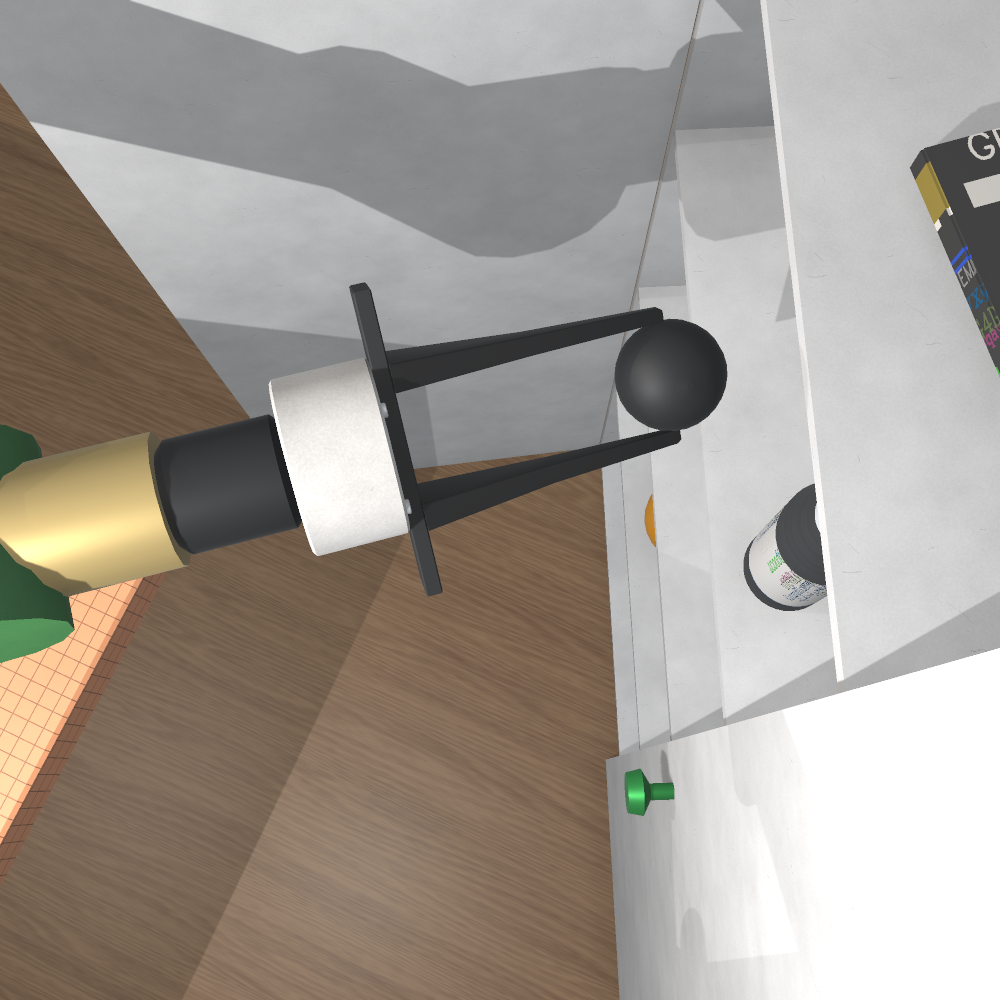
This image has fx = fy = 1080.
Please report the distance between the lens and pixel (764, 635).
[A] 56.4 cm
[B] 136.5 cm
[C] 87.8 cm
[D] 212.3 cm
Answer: A
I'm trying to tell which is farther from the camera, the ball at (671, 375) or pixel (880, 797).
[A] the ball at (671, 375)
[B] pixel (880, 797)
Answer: A
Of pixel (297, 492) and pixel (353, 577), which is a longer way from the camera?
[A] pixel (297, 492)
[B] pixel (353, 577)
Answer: B
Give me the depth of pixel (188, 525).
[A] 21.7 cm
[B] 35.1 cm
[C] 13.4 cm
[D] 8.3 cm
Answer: B
